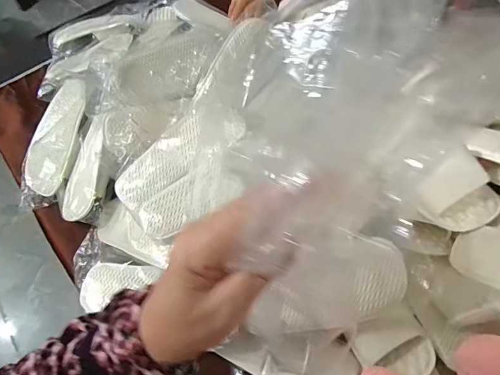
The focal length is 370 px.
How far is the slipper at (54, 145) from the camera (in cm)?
72.2
